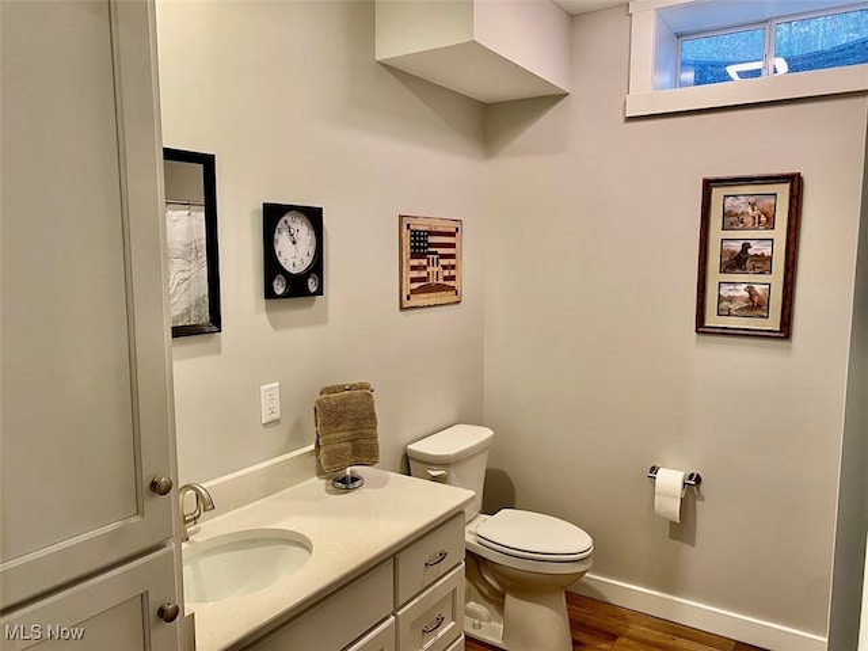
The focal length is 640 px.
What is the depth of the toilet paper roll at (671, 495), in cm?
260.9
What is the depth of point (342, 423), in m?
2.035
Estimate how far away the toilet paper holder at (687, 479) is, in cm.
265.8
